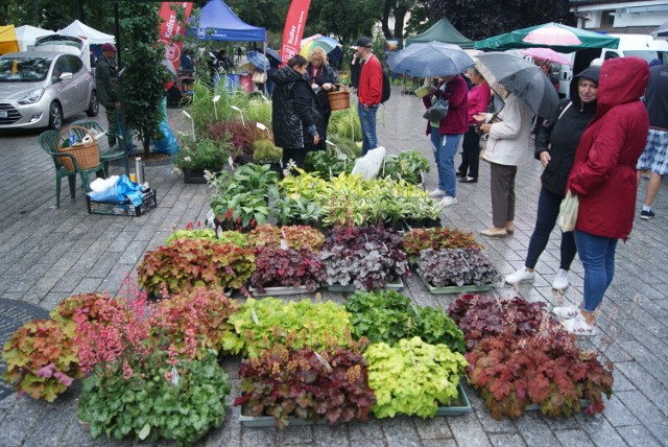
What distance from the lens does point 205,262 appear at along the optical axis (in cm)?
446

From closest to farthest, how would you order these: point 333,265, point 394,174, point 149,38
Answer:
point 333,265 < point 394,174 < point 149,38

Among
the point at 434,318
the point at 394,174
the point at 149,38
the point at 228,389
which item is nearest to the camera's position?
the point at 228,389

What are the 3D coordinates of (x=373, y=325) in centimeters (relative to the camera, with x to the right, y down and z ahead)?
(27, 71, 374)

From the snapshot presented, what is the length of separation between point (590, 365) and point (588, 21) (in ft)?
83.8

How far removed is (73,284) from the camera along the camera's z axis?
4.78 m

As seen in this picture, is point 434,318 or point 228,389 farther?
point 434,318

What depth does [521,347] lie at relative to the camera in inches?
135

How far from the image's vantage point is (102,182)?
662cm

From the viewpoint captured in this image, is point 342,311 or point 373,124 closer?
point 342,311

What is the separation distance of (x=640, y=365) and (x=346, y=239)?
265 cm

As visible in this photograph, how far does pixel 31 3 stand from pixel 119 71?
81.5ft

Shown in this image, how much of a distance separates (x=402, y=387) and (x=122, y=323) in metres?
1.85

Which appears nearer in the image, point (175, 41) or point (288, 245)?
point (288, 245)

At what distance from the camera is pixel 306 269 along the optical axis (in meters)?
4.68

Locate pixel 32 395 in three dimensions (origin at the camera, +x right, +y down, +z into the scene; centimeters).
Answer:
(-179, 102, 318)

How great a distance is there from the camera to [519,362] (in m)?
3.30

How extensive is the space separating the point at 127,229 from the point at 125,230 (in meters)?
0.04

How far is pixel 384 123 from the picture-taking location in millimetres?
13828

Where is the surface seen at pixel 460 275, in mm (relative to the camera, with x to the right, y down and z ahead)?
(1123, 457, 4734)

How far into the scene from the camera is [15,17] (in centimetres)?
2867

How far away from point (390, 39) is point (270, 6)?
13.9 meters

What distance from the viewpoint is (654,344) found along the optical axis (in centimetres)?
409
